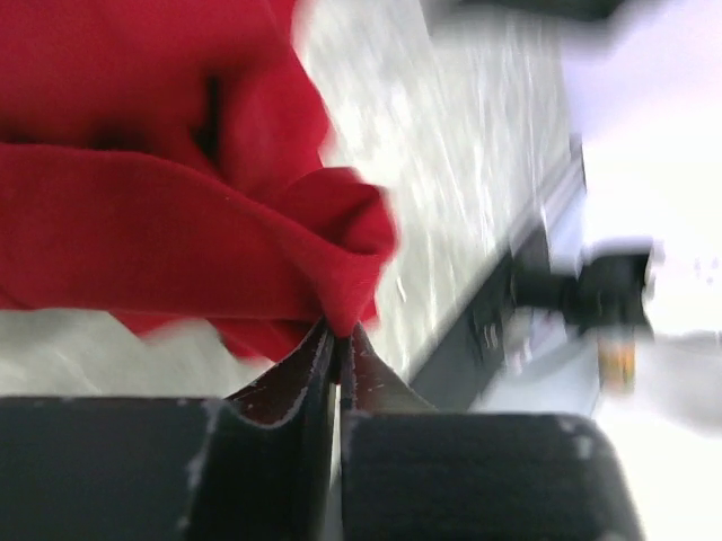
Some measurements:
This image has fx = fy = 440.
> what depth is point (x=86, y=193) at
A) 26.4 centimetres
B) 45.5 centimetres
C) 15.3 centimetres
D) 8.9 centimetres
C) 15.3 centimetres
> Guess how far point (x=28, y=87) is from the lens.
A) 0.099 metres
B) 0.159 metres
B) 0.159 metres
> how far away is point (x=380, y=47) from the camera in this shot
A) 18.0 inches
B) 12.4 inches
B) 12.4 inches
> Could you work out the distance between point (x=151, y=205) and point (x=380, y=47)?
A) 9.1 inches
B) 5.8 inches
A) 9.1 inches
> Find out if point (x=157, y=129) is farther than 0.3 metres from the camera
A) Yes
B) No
B) No
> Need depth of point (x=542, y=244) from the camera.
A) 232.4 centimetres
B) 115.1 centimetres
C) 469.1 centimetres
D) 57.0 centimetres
D) 57.0 centimetres
